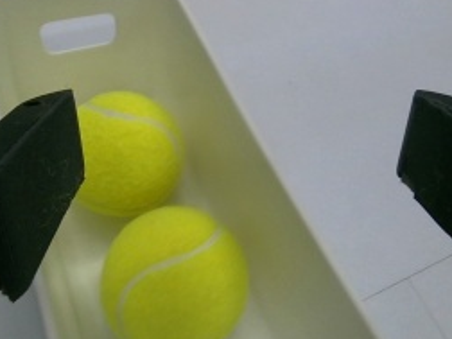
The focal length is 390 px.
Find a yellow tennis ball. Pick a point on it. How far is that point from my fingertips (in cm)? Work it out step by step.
Where the fingertips would meet: at (234, 128), depth ≈ 10.8 cm
Yellow tennis ball: at (176, 275), depth ≈ 16.1 cm
Forward = object depth - fingertip depth = 16.1 - 10.8 = 5.3 cm
Right of the fingertips ≈ -2.1 cm
Down from the fingertips ≈ 5.8 cm
Straight-line distance = √(forward² + right² + down²) = √(5.3² + (-2.1)² + 5.8²) = 8.1 cm
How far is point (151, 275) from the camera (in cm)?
16.1
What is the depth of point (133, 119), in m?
0.189
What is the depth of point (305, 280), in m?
0.152
